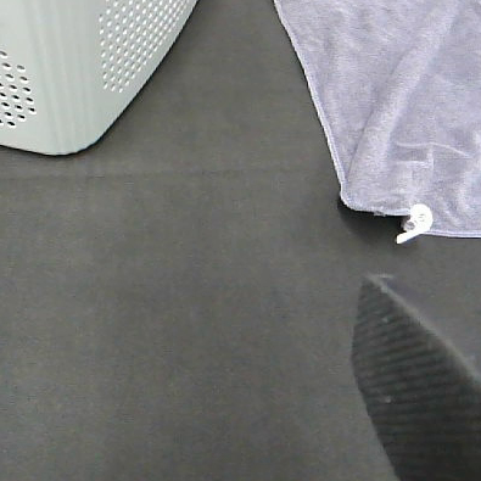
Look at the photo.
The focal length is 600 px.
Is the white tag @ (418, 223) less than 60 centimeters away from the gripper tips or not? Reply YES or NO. YES
